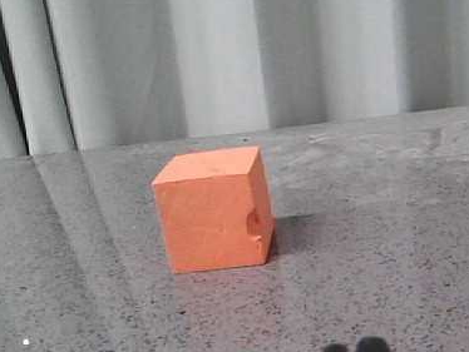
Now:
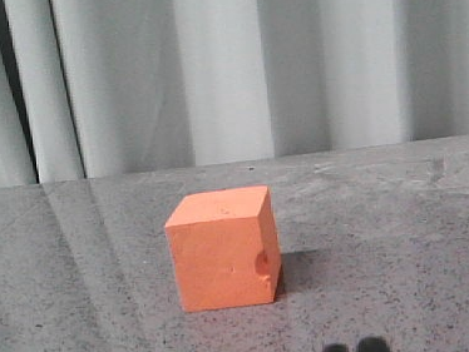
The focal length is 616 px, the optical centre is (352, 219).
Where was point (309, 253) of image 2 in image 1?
[302, 218]
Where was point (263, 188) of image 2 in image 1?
[254, 148]
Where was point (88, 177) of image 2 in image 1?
[79, 149]
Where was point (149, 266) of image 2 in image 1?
[139, 231]
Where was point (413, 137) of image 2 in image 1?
[410, 109]
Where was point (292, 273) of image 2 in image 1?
[285, 236]
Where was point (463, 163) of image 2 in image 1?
[461, 132]
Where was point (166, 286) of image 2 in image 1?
[155, 249]
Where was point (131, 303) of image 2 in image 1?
[118, 266]
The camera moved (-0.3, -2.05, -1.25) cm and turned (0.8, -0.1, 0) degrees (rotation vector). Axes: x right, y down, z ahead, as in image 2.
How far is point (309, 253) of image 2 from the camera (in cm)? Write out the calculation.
Same point in image 1: (302, 218)
Lens distortion: small
Without the rotation = (302, 218) rotated by (-0.8, 0.1, 0) degrees = (303, 227)
Parallax in y = 227 - 253 = -26 px
Pixels from centre = 227 - 219 = 8 px
Depth = (focal length * move down - pixels from centre * move ahead) / parallax = (616 * (-2.05) - 8 * (-1.25)) / (-26) = (-1262.8 - (-10)) / (-26) = -1252.8 / (-26) = 48.2 cm
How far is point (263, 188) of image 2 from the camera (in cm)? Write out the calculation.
Same point in image 1: (254, 148)
Lens distortion: small
Without the rotation = (254, 148) rotated by (-0.8, 0.1, 0) degrees = (255, 157)
Parallax in y = 157 - 188 = -31 px
Pixels from centre = 157 - 219 = -62 px
Depth = (focal length * move down - pixels from centre * move ahead) / parallax = (616 * (-2.05) - (-62) * (-1.25)) / (-31) = (-1262.8 - 77.5) / (-31) = -1340.3 / (-31) = 43.2 cm
